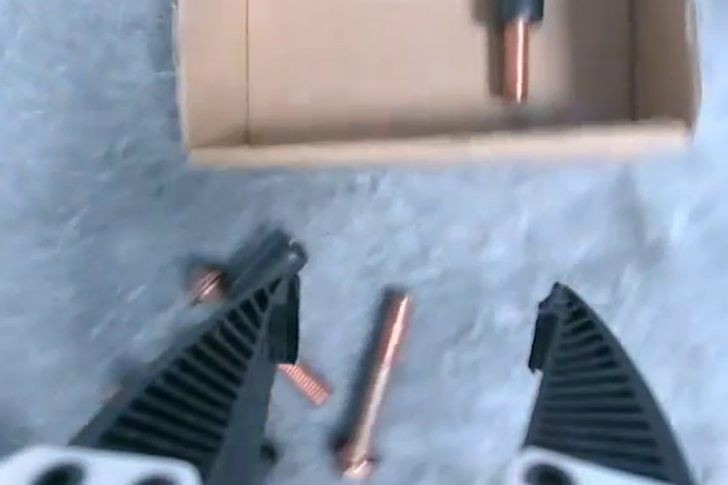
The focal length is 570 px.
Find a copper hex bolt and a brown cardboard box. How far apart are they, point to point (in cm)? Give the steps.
Copper hex bolt: pixel (208, 284), depth ~ 24.4 cm
Brown cardboard box: pixel (336, 45), depth ~ 23.5 cm
Difference across the image ~ 11.5 cm
Depth difference = 24.4 - 23.5 = 0.9 cm
Total distance = sqrt(difference across the image**2 + depth difference**2) = sqrt(11.5**2 + 0.9**2) = 11.5 cm
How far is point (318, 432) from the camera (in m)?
0.233
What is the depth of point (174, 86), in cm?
25.7
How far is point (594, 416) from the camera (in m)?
0.087
